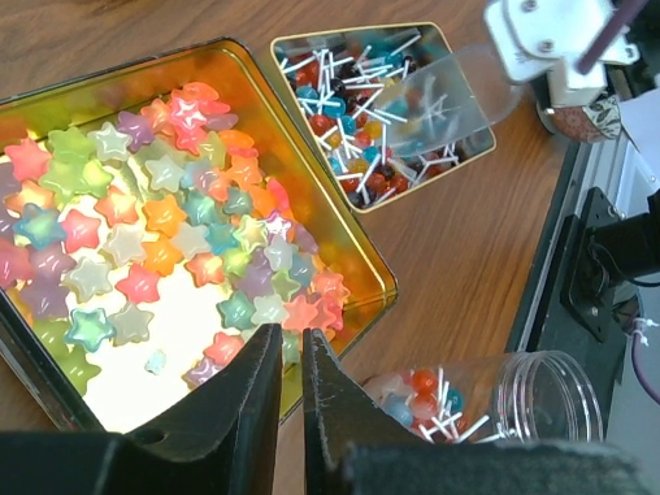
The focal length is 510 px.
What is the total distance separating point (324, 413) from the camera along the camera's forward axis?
0.08m

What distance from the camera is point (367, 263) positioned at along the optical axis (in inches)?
11.61

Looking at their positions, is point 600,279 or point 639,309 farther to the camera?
point 639,309

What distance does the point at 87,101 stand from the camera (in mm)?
235

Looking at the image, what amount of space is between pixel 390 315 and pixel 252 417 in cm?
27.2

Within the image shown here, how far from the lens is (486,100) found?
340mm

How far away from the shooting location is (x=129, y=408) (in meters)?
0.23

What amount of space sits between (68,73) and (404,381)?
248 mm

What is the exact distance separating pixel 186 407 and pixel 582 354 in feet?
1.60

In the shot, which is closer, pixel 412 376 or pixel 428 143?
pixel 412 376

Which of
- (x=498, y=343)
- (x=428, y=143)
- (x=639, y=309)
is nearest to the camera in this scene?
(x=428, y=143)

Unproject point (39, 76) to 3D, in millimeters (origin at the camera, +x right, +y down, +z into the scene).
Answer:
(-147, -87, 253)

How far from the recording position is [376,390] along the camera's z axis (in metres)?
0.10

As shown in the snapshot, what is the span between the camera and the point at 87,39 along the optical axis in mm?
275

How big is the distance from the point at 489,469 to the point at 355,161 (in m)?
0.33

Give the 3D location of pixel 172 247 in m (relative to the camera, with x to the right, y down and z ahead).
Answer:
(-0.082, 0.000, 0.260)

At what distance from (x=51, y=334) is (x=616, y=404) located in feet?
1.66

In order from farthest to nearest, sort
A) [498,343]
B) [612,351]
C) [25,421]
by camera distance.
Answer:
[612,351] > [498,343] > [25,421]

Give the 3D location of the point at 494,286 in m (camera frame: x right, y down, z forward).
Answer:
(0.142, 0.034, 0.440)

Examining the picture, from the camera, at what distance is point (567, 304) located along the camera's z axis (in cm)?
49.7

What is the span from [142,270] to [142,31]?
0.15 meters

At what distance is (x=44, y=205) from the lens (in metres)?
0.23

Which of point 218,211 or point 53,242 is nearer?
point 53,242
